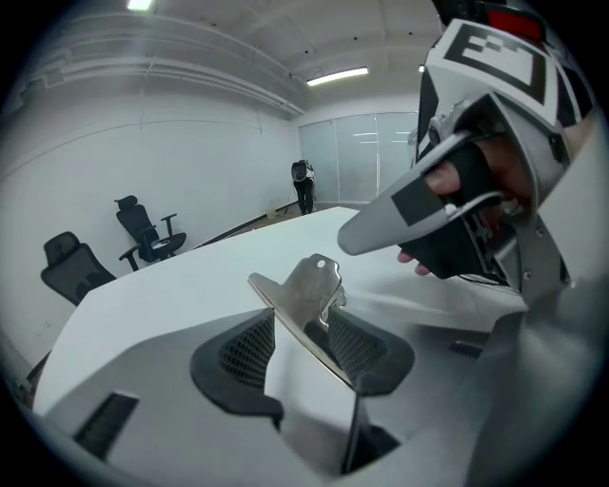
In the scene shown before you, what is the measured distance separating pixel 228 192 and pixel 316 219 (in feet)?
8.602

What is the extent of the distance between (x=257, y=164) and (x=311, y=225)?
3.226 meters

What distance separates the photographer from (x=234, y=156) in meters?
2.394

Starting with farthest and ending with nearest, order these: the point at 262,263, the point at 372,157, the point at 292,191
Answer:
the point at 292,191
the point at 372,157
the point at 262,263

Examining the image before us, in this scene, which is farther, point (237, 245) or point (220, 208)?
point (220, 208)

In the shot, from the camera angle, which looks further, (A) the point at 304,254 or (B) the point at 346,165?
(B) the point at 346,165

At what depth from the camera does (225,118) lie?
6.592ft

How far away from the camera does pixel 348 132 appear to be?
10.319 ft

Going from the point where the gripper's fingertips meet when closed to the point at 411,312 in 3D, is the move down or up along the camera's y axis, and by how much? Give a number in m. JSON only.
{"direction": "down", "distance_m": 0.033}

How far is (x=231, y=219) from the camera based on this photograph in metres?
2.621

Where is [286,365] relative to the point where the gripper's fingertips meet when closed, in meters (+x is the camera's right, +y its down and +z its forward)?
(-0.024, 0.063, -0.002)

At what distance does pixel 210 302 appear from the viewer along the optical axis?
0.590 feet

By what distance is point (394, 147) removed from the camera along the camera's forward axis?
2809mm

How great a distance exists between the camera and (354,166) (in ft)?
11.417

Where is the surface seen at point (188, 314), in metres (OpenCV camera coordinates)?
(-0.163, 0.104, 0.158)

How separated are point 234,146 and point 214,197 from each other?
110.1 centimetres

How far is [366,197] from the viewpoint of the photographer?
12.059 feet

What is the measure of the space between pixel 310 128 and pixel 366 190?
2409mm

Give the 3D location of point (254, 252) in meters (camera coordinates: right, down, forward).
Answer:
(-0.108, 0.025, 0.303)

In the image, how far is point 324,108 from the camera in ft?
10.157

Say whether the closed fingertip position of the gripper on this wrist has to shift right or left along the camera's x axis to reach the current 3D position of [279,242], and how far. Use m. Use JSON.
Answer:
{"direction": "left", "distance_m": 0.067}

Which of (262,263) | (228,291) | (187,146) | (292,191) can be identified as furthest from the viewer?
(292,191)

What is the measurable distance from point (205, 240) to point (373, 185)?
4.045 metres

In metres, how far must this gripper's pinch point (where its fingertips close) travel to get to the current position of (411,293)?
0.151

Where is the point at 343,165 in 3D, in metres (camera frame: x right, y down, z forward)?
(1.097, -2.089, 3.588)

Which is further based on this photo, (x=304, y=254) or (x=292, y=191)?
(x=292, y=191)

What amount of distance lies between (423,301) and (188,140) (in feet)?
9.555
